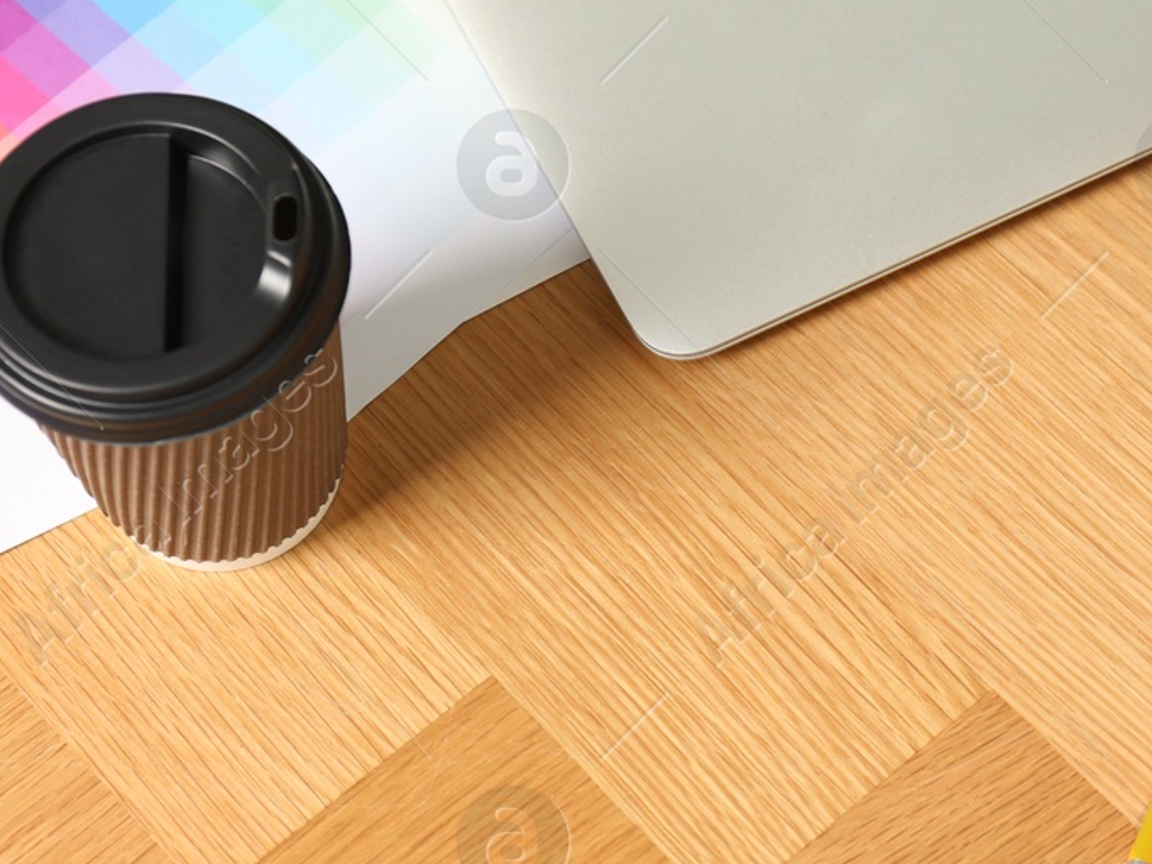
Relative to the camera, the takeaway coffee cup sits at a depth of 45.5 cm.
